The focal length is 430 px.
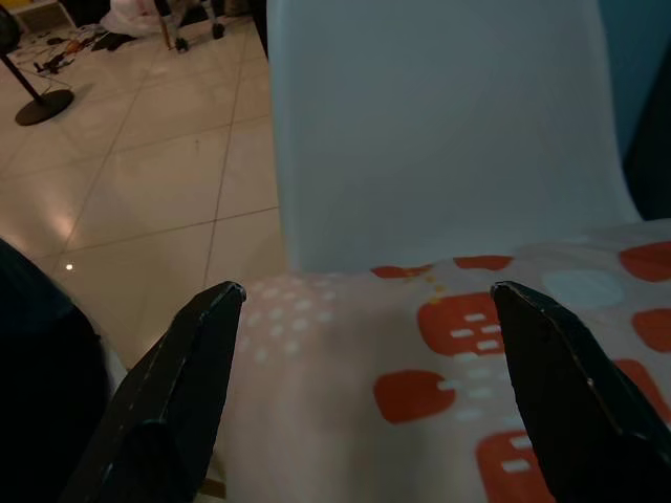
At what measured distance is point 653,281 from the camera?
1.226 ft

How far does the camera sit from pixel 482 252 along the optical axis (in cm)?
48.9

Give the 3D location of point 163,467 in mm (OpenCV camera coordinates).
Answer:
(-29, 35, 69)

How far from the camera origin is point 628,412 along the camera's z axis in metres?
0.07

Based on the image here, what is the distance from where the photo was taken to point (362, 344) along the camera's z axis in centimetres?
36.1

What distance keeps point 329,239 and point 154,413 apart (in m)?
0.40

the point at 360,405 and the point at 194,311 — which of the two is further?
the point at 360,405

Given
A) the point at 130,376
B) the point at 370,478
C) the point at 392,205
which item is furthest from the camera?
the point at 392,205

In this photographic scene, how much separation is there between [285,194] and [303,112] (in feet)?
0.26

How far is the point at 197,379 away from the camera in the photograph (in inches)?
3.09

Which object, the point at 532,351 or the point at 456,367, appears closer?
the point at 532,351

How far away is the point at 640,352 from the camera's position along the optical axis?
0.34 m

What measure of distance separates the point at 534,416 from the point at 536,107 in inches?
16.84

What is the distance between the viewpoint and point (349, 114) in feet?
1.35

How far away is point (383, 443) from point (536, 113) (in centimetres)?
35.4

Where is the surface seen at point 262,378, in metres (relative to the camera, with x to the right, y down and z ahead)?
(-0.067, 0.111, 0.369)

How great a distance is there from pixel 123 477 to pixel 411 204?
0.43m

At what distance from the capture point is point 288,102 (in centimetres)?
39.0

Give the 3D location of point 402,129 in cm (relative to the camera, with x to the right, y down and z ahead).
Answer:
(6.1, -11.9, 43.1)

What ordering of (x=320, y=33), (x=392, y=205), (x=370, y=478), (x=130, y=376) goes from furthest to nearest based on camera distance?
(x=392, y=205) > (x=320, y=33) > (x=370, y=478) > (x=130, y=376)

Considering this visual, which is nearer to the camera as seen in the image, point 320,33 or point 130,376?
point 130,376

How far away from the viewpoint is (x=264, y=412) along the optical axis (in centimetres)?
35.2

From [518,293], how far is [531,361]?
0.051 feet
